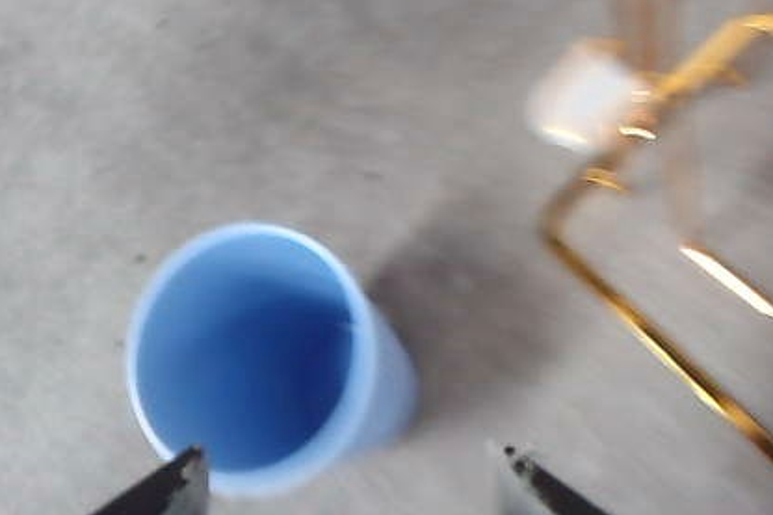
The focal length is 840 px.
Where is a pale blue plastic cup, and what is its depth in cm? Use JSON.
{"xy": [264, 363], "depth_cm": 33.9}
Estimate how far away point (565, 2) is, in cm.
36.1
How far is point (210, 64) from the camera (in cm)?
40.8
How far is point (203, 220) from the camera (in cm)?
39.3
